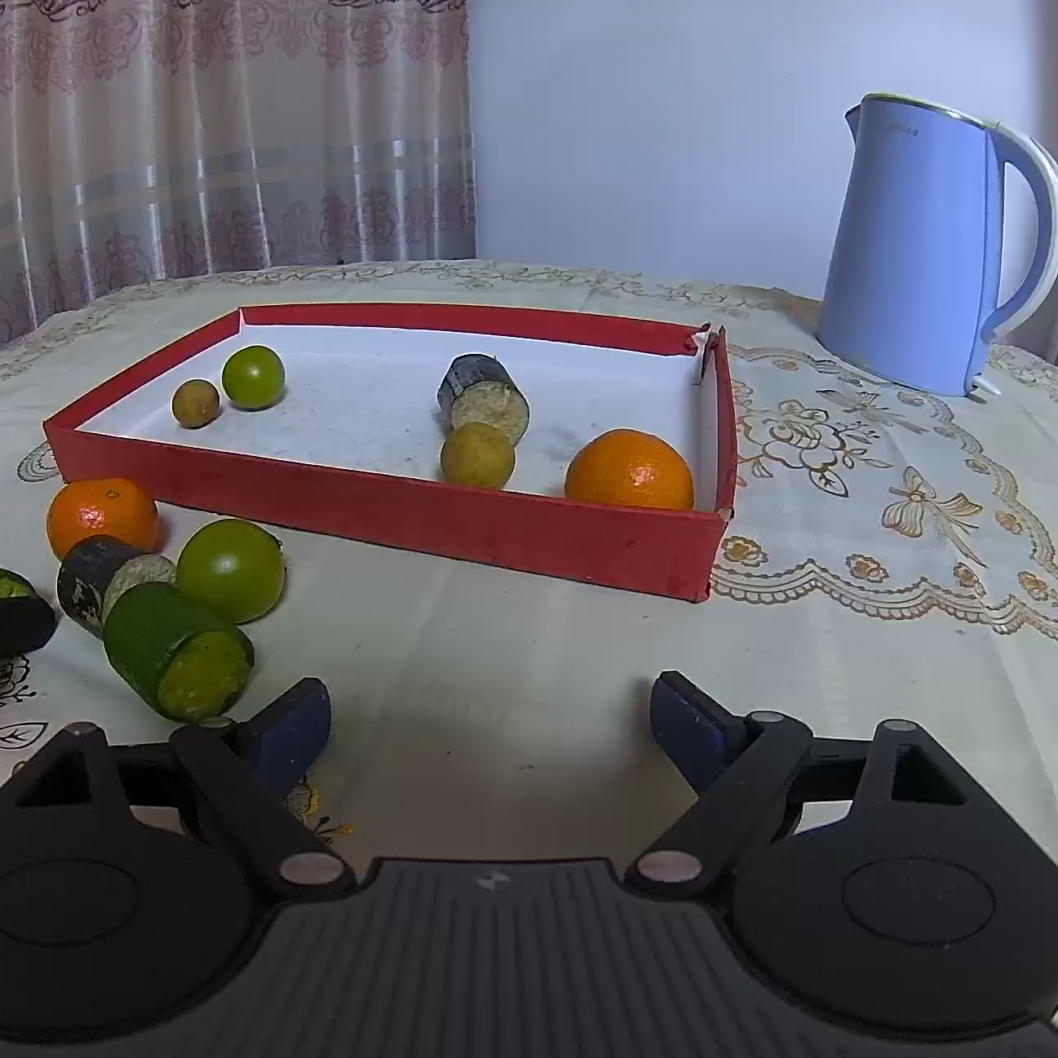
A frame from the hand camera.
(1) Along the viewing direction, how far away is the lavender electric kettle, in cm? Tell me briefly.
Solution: 35.3 cm, roughly.
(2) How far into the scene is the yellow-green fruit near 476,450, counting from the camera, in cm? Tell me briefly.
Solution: 23.0 cm, roughly.
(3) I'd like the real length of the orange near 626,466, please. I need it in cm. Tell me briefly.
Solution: Around 4.0 cm, longest side.
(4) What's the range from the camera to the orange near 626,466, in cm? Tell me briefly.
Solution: The orange near 626,466 sits about 18.9 cm away.
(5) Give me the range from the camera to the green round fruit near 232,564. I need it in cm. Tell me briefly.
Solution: 17.5 cm, roughly.
